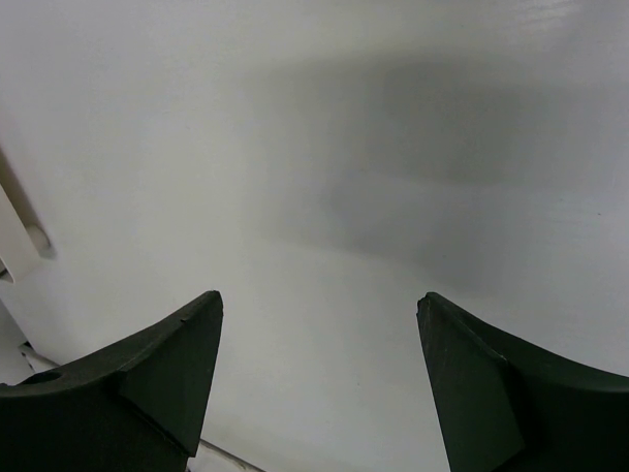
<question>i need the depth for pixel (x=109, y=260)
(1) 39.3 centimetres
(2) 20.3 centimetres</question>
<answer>1</answer>
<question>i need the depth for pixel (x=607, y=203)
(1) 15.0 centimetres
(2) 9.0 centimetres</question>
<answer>1</answer>
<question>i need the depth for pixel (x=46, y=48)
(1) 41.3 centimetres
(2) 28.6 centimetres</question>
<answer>2</answer>
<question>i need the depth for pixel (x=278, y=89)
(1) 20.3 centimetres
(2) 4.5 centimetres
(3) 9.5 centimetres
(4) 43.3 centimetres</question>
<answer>1</answer>
